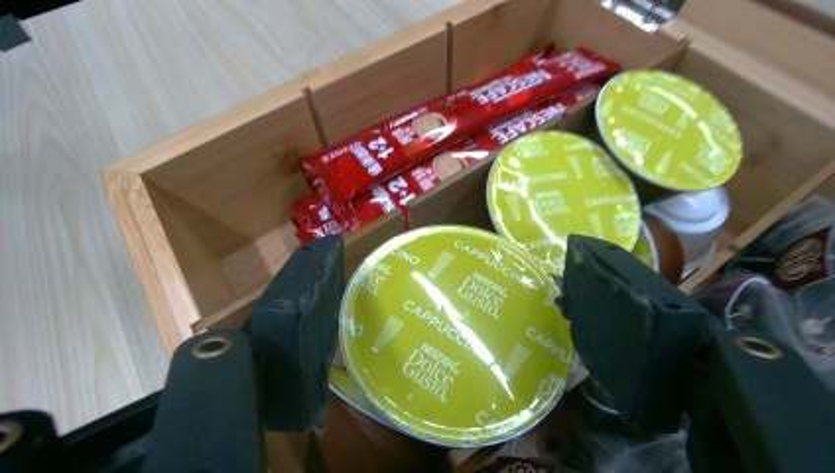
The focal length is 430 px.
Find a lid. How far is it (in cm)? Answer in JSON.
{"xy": [455, 339], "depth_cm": 8.3}
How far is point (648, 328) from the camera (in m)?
0.066
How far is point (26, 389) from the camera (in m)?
0.188
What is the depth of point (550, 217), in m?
0.137
